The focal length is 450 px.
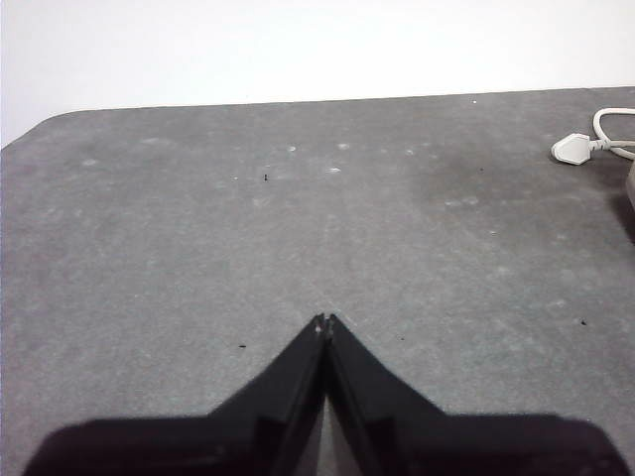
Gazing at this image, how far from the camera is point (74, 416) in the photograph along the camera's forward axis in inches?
9.40

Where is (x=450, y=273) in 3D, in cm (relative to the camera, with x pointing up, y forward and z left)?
(-2.6, 33.4, -9.3)

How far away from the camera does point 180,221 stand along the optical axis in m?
0.407

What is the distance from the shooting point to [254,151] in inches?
21.42

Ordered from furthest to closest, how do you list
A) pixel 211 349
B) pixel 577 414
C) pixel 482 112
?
pixel 482 112, pixel 211 349, pixel 577 414

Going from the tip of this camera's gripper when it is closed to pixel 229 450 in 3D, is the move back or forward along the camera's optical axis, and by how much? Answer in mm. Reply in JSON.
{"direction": "back", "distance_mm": 71}

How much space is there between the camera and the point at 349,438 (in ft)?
0.286

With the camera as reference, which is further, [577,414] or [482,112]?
[482,112]

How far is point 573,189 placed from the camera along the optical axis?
44.1 centimetres

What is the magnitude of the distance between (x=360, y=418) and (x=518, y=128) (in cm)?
59.3

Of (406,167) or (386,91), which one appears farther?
(386,91)

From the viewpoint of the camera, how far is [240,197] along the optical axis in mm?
444

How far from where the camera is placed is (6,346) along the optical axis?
11.09 inches

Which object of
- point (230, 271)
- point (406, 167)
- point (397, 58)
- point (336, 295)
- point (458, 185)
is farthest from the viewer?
point (397, 58)

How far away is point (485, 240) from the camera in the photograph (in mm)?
370

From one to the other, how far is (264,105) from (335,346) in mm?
643

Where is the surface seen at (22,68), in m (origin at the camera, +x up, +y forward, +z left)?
(0.250, 0.663, 0.445)

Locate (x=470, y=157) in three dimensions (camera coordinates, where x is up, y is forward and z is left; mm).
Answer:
(93, 514, -166)

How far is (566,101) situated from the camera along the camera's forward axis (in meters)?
0.678

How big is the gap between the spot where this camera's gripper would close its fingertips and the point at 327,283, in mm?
205

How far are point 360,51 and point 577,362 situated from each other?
0.563 m

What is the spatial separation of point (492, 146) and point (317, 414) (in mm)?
499

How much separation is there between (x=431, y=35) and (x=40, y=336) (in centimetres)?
64.0

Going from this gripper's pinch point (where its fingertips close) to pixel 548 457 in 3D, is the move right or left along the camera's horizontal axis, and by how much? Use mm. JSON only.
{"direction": "right", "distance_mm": 24}

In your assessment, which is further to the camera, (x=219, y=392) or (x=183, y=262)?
(x=183, y=262)

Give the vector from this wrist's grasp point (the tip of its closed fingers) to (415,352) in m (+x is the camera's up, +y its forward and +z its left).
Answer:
(-0.039, 0.148, -0.053)

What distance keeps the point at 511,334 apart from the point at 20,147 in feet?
1.984
